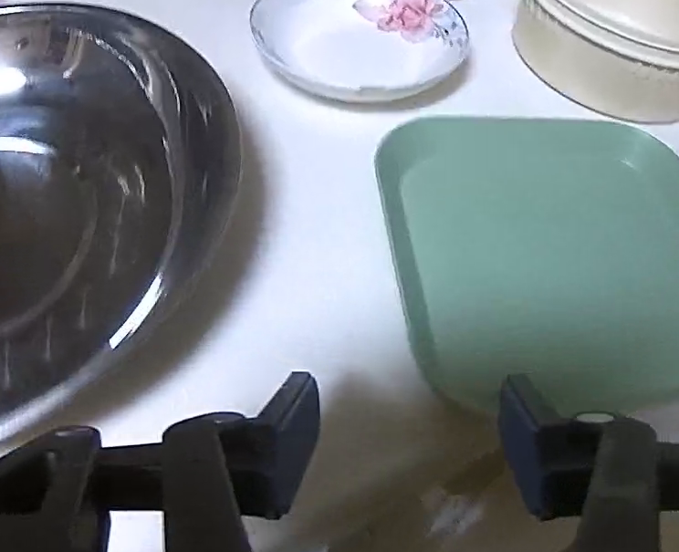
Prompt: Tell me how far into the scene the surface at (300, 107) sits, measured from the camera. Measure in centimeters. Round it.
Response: 29

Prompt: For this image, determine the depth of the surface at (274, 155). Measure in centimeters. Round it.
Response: 27

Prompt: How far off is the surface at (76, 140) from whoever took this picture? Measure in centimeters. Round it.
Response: 26

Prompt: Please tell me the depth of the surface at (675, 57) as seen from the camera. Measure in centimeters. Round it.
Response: 27

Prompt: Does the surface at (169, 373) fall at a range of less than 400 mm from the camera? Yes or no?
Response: yes

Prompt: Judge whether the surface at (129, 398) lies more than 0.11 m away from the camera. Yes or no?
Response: yes

